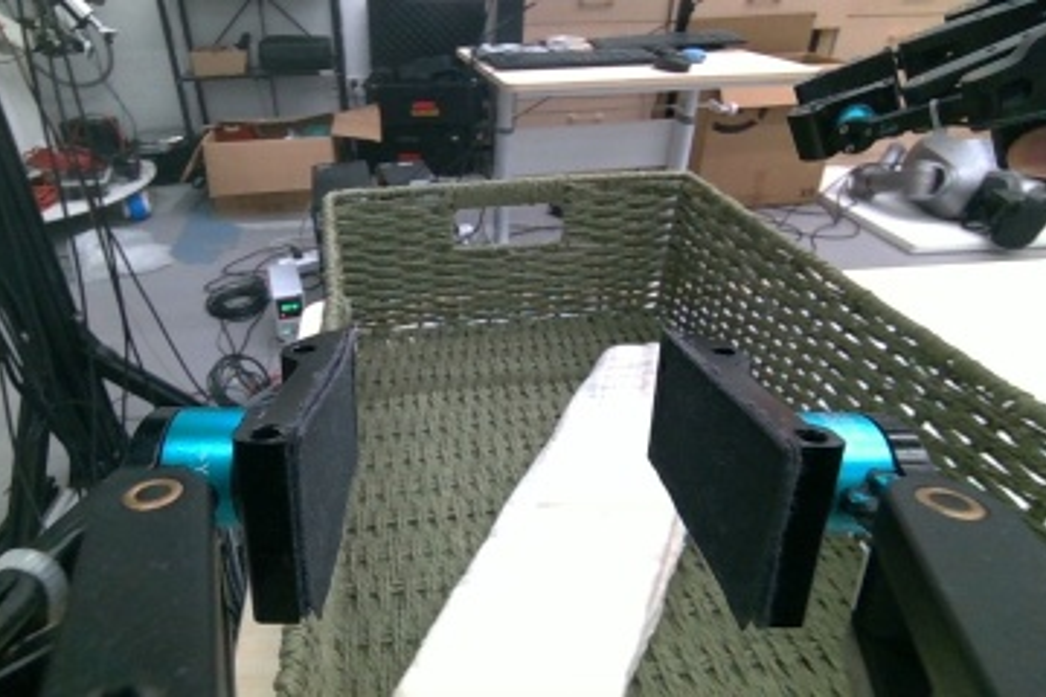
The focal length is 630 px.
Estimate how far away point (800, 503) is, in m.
0.071
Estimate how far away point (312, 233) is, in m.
2.429
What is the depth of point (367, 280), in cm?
46.5
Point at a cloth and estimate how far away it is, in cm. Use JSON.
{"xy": [570, 535], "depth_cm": 29.6}
